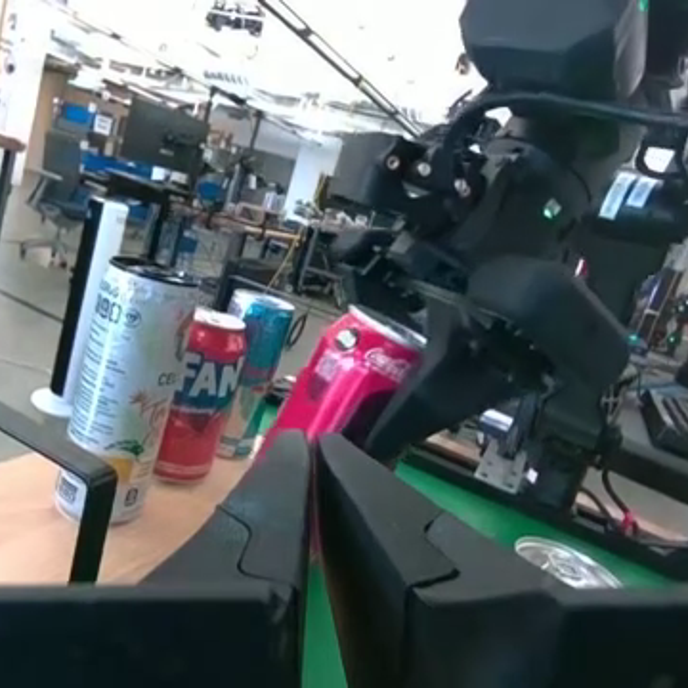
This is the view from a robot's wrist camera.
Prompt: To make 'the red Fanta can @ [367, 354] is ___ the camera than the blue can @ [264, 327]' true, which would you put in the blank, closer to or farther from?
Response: closer to

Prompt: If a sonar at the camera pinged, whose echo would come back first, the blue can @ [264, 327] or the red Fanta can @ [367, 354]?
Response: the red Fanta can

